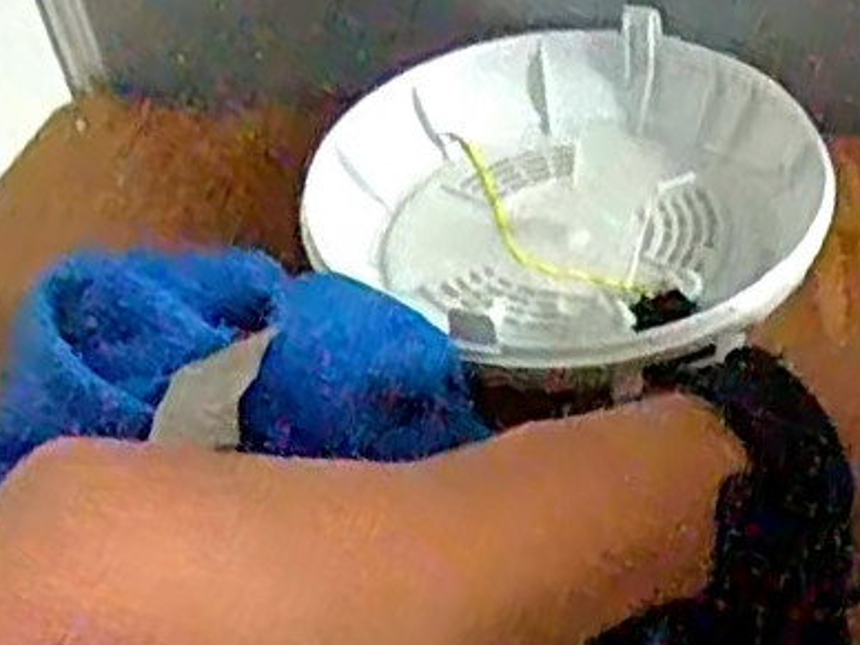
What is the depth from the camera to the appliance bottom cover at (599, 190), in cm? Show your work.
Edges: (312, 267), (822, 139)
Physical size parallel to the image plane ~ 21.6 cm
Size in the image = sqrt((822 - 312)**2 + (267 - 139)**2) = 526 px
Focal length ~ 1360 px
Depth = focal length * physical size / size in the image = 1360 * 21.6 / 526 = 55.8 cm
